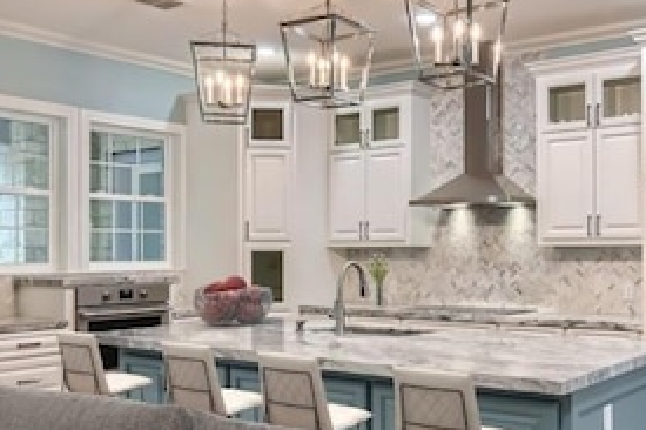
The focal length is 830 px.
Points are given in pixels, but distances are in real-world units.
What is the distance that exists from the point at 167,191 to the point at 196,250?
0.55 metres

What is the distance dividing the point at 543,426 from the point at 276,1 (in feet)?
11.4

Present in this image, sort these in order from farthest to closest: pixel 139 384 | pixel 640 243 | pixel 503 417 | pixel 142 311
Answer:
pixel 142 311 > pixel 640 243 > pixel 139 384 > pixel 503 417

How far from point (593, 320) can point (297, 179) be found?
2761 millimetres

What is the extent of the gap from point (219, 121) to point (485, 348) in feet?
5.77

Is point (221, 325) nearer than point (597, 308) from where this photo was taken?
Yes

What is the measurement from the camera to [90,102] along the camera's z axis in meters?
6.64

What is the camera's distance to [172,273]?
7033 millimetres

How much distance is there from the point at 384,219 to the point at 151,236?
1.97 meters

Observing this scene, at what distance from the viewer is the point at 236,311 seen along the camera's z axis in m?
4.56

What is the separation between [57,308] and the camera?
5.81 m

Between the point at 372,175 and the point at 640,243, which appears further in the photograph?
the point at 372,175

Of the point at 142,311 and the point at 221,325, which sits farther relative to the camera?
the point at 142,311

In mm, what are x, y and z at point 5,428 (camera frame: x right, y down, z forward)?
(-1140, 781, 3112)

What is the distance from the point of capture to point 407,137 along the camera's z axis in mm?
6542

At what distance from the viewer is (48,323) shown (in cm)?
576

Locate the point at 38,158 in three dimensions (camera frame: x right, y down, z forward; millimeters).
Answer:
(-2081, -405, 6451)

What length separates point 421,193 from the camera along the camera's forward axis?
659 cm

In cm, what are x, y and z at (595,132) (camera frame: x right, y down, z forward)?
(183, -55, 544)

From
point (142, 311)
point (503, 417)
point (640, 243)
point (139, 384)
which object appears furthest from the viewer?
point (142, 311)

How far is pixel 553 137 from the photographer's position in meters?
5.66

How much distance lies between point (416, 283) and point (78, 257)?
8.62 feet

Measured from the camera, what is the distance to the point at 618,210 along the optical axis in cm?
533
